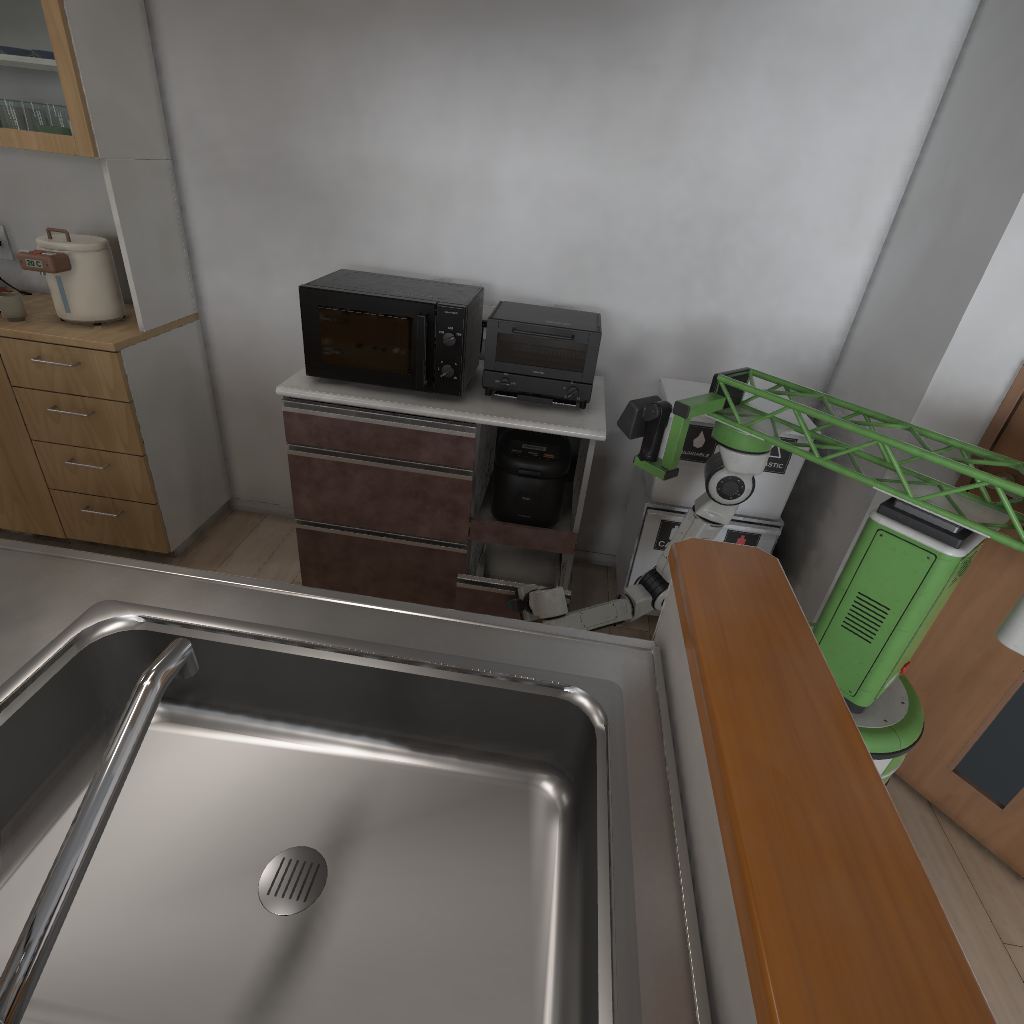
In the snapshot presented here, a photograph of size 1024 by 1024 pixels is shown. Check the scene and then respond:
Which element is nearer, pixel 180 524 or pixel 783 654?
pixel 783 654

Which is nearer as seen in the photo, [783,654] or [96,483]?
[783,654]

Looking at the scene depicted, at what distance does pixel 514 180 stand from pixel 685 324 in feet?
2.351

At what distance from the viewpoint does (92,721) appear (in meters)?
0.807

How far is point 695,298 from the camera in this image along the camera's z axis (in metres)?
1.911

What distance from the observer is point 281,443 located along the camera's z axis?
2378 mm

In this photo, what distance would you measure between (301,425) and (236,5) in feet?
3.945

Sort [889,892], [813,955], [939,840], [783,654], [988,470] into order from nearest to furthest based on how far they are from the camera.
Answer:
[813,955] < [889,892] < [783,654] < [988,470] < [939,840]

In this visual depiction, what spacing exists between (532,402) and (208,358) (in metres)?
1.331

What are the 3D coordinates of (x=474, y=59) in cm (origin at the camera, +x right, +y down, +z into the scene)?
(-10.7, -129.2, 165.8)

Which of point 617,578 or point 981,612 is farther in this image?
point 617,578

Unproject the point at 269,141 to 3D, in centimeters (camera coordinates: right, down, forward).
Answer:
(-76.2, -116.4, 182.5)

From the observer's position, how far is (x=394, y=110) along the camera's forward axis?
1.744 m

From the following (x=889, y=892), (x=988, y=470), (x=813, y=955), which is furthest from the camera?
(x=988, y=470)

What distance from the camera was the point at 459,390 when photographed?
169.4 centimetres

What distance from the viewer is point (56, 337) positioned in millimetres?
1759

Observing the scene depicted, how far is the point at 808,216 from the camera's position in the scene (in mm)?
1757

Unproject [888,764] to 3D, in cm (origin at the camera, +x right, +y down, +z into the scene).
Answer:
(80.6, 54.1, 124.4)

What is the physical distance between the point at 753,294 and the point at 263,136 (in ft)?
5.358

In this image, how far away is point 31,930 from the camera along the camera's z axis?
0.390 meters

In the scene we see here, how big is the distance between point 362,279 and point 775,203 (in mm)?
1265

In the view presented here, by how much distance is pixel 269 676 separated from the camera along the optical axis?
82.8 centimetres

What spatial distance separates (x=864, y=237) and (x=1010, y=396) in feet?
2.421
